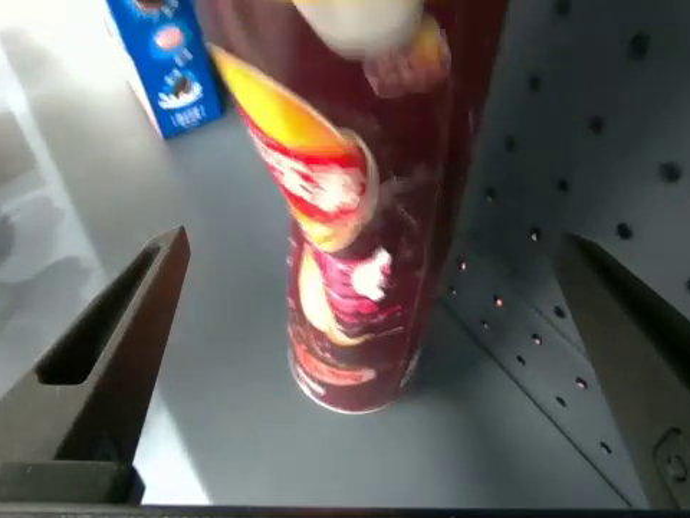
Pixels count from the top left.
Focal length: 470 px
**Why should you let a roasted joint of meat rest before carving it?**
Resting lets the juices settle back into the meat, so less is lost when you cut it.

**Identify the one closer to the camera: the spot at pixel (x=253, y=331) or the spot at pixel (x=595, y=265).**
The spot at pixel (x=595, y=265).

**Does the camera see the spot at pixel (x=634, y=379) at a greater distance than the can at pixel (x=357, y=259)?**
No.

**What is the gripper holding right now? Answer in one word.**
Nothing

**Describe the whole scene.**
A tall, dark red container with colourful printed graphics stands on a grey surface between two dark gripper jaws. A blue carton is partly visible at the upper left, and a grey panel with rows of small holes is on the right. The picture is somewhat blurry, and bright light washes out the left side.

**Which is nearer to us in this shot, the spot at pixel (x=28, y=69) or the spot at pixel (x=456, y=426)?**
The spot at pixel (x=456, y=426).

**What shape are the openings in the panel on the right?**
They are small and round.

